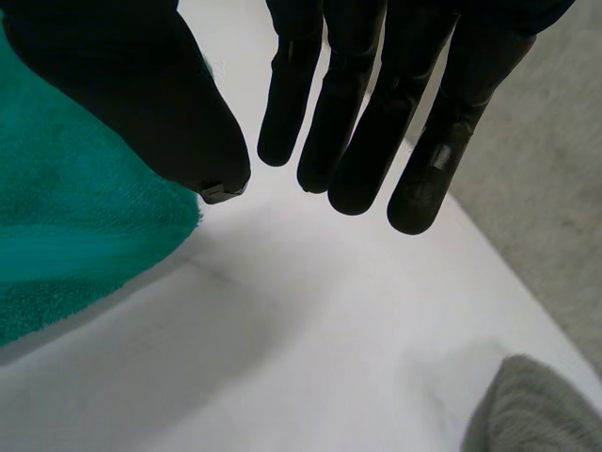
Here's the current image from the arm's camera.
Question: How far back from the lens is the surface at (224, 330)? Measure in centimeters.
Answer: 22.4 centimeters

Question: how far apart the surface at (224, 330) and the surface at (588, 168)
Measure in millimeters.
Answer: 553 millimeters

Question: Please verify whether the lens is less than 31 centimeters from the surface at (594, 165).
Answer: No

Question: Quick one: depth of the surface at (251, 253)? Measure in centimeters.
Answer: 27.3 centimeters

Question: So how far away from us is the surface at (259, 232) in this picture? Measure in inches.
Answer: 11.4 inches

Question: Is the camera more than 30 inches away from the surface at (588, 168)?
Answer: No

